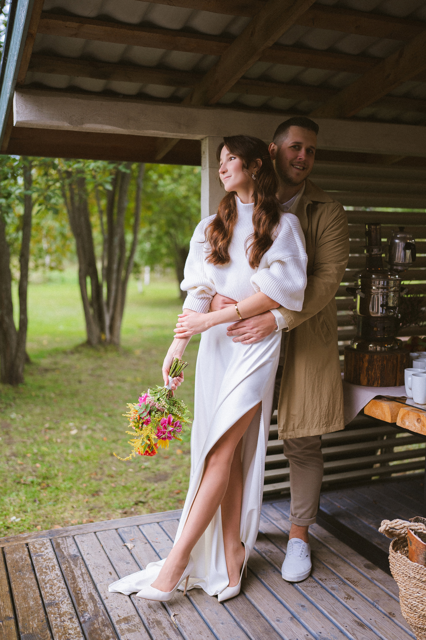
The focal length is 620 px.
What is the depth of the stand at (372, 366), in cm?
266.6
